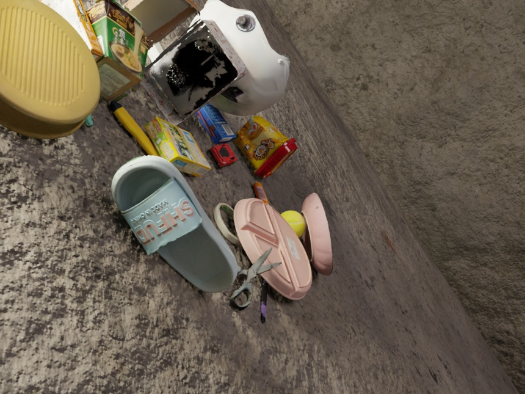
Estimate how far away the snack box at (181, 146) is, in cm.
100.4
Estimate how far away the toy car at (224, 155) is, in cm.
120.4
